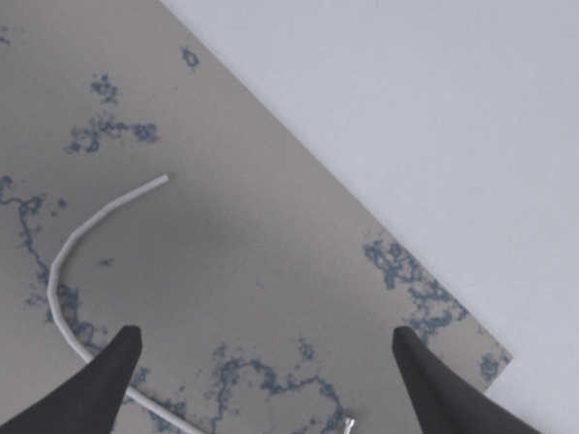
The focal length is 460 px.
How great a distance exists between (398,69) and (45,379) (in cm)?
21.1

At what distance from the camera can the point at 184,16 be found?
21.3 centimetres

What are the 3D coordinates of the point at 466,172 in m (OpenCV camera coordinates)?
(0.085, -0.022, 0.224)

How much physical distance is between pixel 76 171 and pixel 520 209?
0.679 feet

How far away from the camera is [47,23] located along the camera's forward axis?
0.200 meters

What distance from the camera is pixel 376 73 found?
0.223 meters

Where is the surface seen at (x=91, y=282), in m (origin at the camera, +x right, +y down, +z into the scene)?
(-0.084, 0.028, 0.190)

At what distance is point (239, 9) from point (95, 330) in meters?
0.160

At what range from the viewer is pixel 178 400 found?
0.190m

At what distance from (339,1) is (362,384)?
0.593ft

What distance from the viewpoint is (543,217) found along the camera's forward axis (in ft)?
0.745

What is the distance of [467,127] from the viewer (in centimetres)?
22.7

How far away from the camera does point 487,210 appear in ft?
0.733

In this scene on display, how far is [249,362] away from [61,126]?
0.431 feet

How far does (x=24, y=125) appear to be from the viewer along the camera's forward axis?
194mm

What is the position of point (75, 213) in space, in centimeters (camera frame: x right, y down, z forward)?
(-9.2, -0.2, 19.3)

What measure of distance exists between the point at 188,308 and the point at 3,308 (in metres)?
0.076

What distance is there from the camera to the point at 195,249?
0.199 meters
